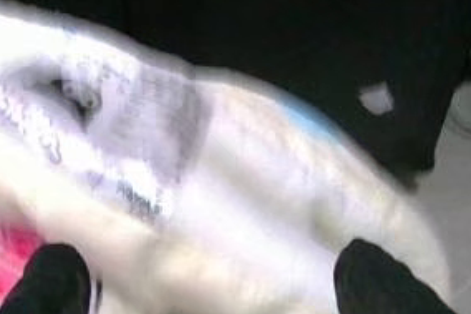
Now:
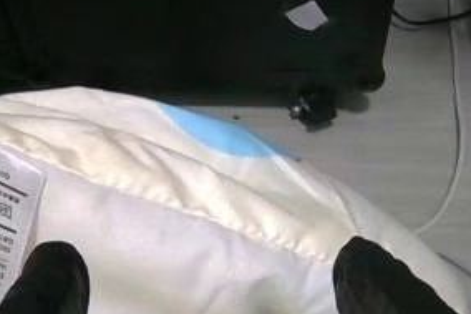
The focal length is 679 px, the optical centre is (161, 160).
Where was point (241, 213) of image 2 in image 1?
[313, 161]
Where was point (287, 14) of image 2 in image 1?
[361, 97]
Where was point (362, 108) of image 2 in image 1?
[411, 191]
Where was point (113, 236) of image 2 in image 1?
[245, 151]
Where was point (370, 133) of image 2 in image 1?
hidden
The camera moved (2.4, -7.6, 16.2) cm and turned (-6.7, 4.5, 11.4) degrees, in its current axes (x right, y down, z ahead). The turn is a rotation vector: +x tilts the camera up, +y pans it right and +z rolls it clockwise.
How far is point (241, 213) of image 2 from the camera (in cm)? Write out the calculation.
Same point in image 1: (313, 161)
Lens distortion: small
Corrected for the turn = (313, 161) rotated by (6.7, -4.5, -11.4) degrees = (249, 58)
Disparity in y = 58 - 213 = -155 px
Pixels from centre = 58 - 160 = -102 px
Depth = (focal length × move down - pixels from centre × move ahead) / disparity = (679 × (-7.6) - (-102) × 16.2) / (-155) = (-5160.4 - (-1652.4)) / (-155) = -3508 / (-155) = 22.6 cm
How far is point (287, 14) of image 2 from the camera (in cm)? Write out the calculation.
Same point in image 1: (361, 97)
Lens distortion: small
Corrected for the turn = (361, 97) rotated by (6.7, -4.5, -11.4) degrees = (284, -15)
Disparity in y = -15 - 14 = -29 px
Pixels from centre = -15 - 160 = -175 px
Depth = (focal length × move down - pixels from centre × move ahead) / disparity = (679 × (-7.6) - (-175) × 16.2) / (-29) = (-5160.4 - (-2835)) / (-29) = -2325.4 / (-29) = 80.2 cm
